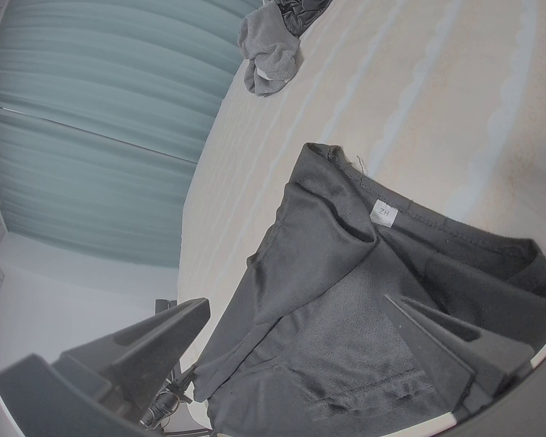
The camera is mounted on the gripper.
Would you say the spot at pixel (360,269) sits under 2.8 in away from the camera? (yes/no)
no
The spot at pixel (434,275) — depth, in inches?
3.3 in
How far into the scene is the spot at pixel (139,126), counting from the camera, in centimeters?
122.3 cm
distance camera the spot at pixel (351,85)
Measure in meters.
0.173 m
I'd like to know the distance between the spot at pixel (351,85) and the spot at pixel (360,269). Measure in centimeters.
19.4 cm
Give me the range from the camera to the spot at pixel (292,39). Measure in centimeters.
29.9 cm
